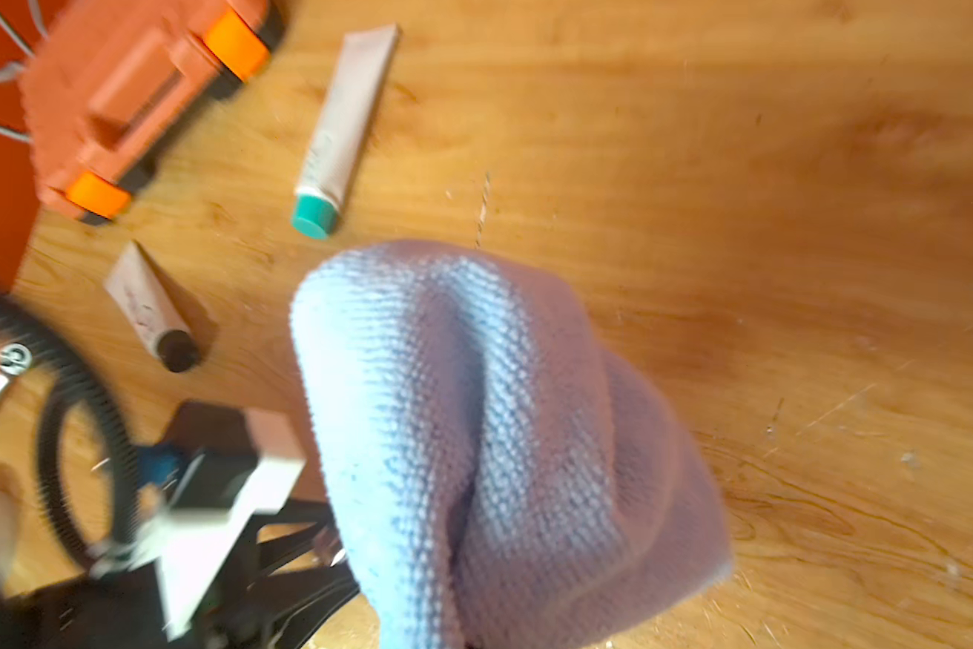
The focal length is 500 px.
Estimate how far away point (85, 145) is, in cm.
43.5
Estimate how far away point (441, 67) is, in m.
0.360
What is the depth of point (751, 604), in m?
0.229
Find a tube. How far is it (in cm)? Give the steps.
Position in the image: (342, 124)
Edges: (305, 234), (373, 29)
Size in pixels = √((373 − 305)² + (234 − 29)²) = 216 px
True size ≈ 16.7 cm
Distance from the camera = focal length × true size ÷ size in pixels = 500 × 16.7 ÷ 216 = 38.7 cm
